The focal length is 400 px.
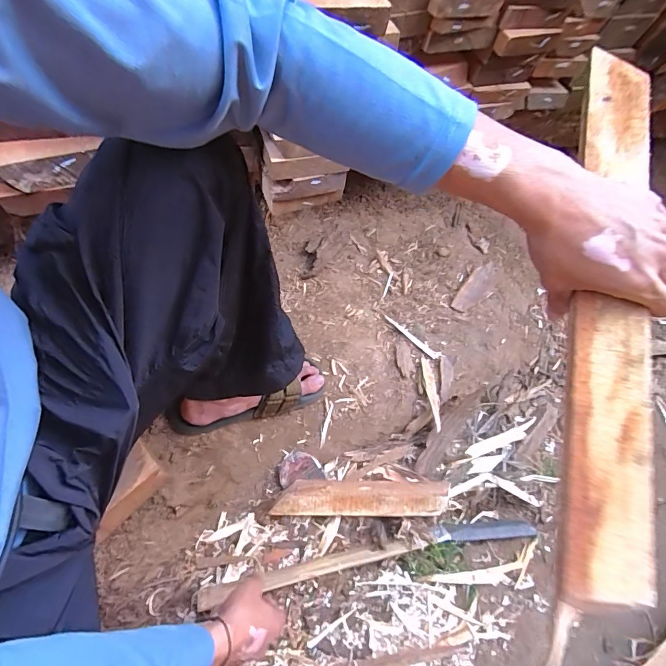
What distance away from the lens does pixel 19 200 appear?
50.4 cm

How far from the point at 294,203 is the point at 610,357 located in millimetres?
448

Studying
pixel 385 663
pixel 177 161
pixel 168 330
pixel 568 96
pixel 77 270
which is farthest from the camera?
pixel 568 96

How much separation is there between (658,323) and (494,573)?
763mm

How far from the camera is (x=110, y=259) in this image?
32.2 cm

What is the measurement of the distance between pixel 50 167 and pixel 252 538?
24.88 inches

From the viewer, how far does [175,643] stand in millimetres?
384

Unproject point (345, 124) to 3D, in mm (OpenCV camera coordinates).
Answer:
(8, -150, 280)

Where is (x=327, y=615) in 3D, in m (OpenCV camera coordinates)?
(-0.011, 0.440, 0.641)

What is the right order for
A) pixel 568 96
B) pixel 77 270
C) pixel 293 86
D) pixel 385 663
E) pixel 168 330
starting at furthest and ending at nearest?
pixel 568 96, pixel 385 663, pixel 168 330, pixel 77 270, pixel 293 86

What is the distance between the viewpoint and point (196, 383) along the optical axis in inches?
21.87

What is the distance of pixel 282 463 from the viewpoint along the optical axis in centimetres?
69.6

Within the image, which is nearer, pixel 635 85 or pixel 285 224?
pixel 635 85

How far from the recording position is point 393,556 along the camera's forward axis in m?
0.695

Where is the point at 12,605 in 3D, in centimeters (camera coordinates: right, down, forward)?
(-26.5, 22.4, 32.6)

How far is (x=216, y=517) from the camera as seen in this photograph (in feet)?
2.214

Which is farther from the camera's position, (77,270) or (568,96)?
(568,96)

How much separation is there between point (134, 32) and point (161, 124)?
6.8cm

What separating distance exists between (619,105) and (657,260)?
0.659 feet

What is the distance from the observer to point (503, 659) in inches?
23.88

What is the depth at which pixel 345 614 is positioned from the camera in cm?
64.0

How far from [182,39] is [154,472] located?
0.525 metres
